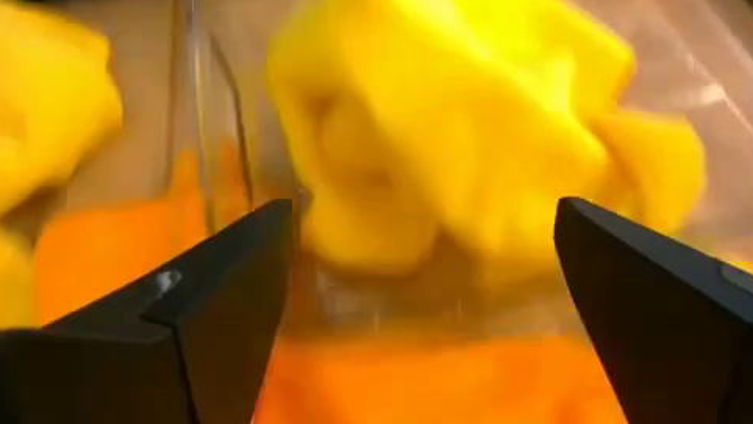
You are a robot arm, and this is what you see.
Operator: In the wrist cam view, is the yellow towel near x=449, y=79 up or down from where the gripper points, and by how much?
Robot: Up: 0.7in
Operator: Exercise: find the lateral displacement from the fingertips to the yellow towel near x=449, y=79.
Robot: Right: 0.3in
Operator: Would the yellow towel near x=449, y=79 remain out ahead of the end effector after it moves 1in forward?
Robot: Yes
